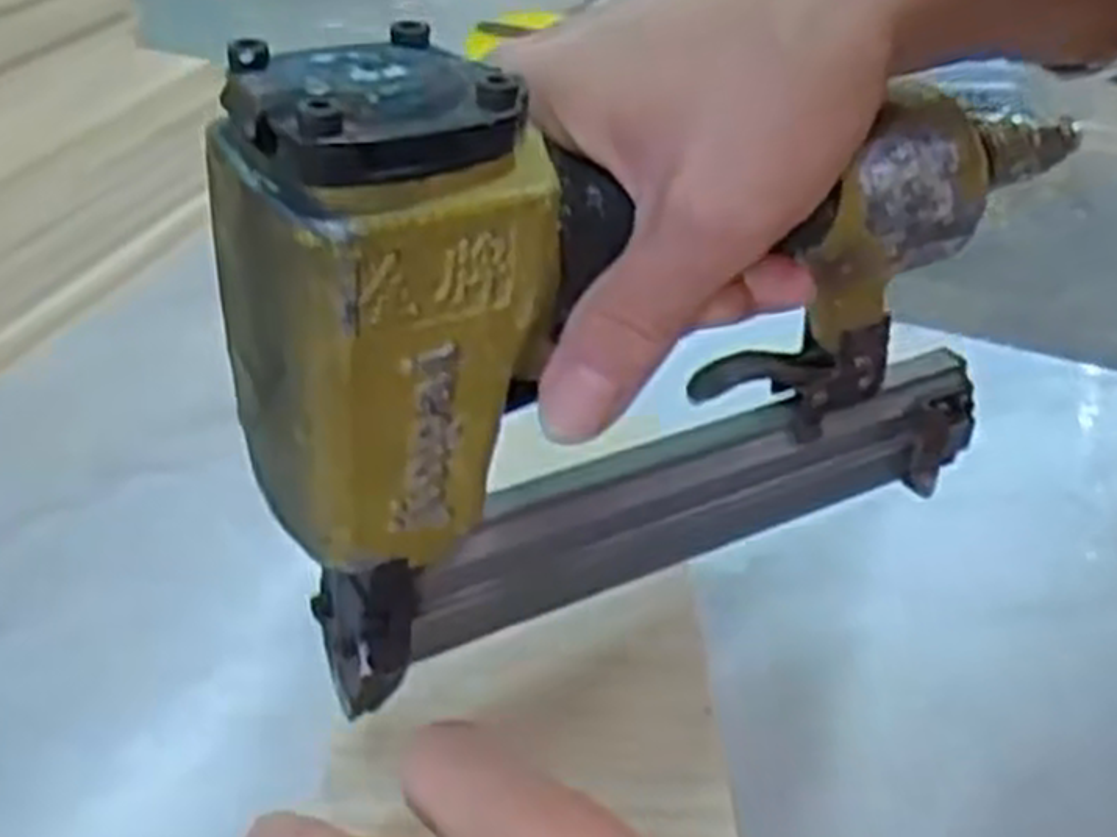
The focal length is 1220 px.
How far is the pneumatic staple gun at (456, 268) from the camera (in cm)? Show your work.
Opposite edges: (209, 138), (1079, 138)
Real span: about 21.2 cm
Span in pixels = 1079 - 209 = 870 px
Depth = focal length * real span / span in pixels = 1220 * 21.2 / 870 = 29.7 cm
